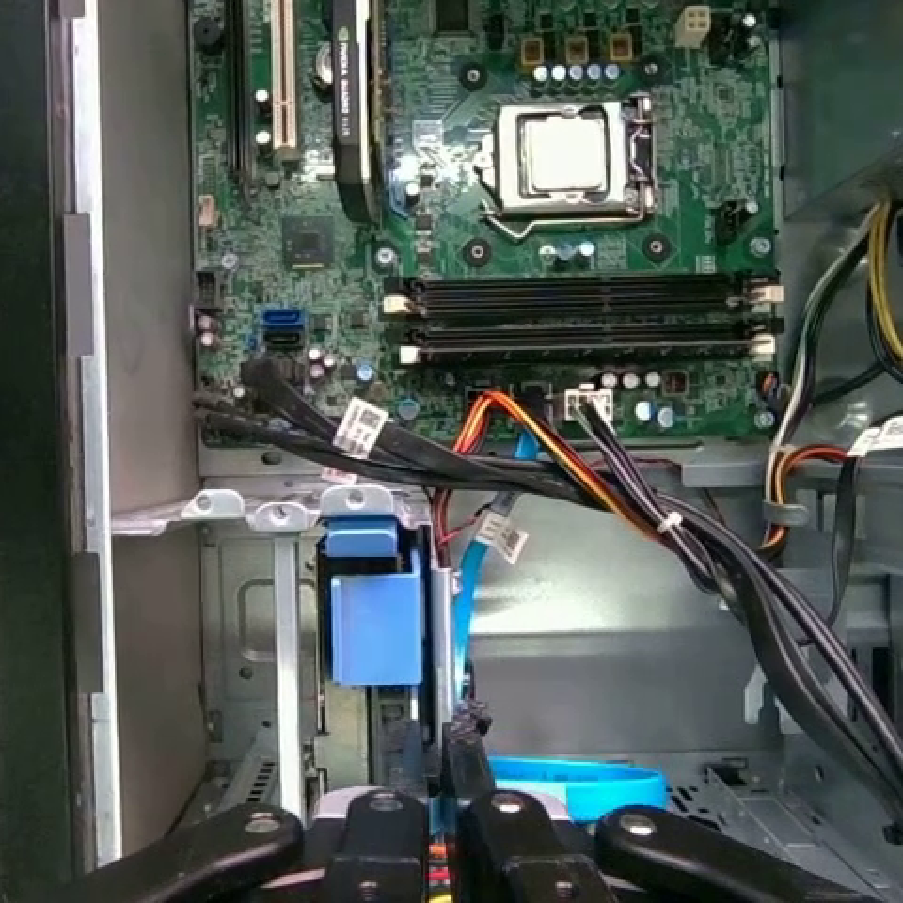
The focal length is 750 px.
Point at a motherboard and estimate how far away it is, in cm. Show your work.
Position in the image: (459, 198)
Edges: (196, 220), (774, 220)
Span in the image = 774 − 196 = 578 px
Physical span ≈ 24.3 cm
Distance = focal length × physical span / span in the image = 750 × 24.3 / 578 = 31.5 cm
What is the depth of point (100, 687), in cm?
16.7
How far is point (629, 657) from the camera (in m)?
0.331
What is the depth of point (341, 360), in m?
0.315
